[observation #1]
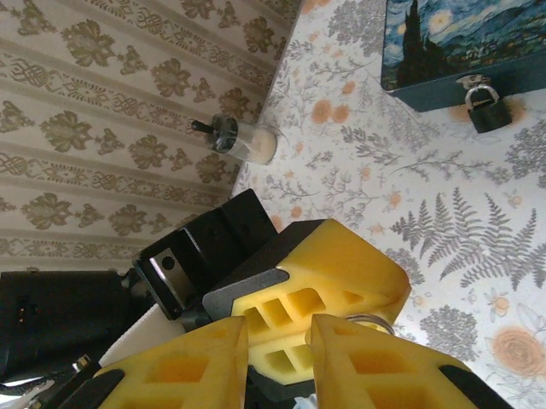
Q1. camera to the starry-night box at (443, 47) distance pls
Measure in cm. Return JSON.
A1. {"estimate_cm": 31.6}

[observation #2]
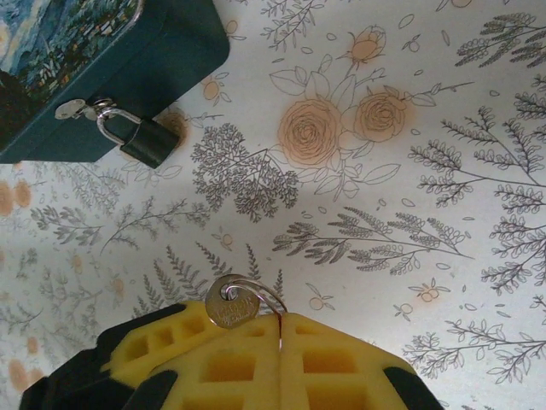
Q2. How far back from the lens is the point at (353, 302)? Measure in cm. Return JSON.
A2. {"estimate_cm": 19.4}

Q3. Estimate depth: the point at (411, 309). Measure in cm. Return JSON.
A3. {"estimate_cm": 18.0}

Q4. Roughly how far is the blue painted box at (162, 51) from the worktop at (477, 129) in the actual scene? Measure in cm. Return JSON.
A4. {"estimate_cm": 17.0}

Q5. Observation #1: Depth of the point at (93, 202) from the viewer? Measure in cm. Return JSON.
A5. {"estimate_cm": 60.0}

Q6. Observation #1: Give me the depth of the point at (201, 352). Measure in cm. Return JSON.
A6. {"estimate_cm": 7.1}

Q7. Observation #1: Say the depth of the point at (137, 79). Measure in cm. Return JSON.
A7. {"estimate_cm": 56.3}

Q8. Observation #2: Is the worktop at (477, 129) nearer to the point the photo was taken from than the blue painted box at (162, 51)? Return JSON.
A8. {"estimate": true}

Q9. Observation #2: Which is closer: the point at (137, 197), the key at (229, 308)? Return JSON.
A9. {"estimate": "key at (229, 308)"}

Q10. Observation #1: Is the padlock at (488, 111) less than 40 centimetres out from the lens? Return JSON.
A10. {"estimate": true}

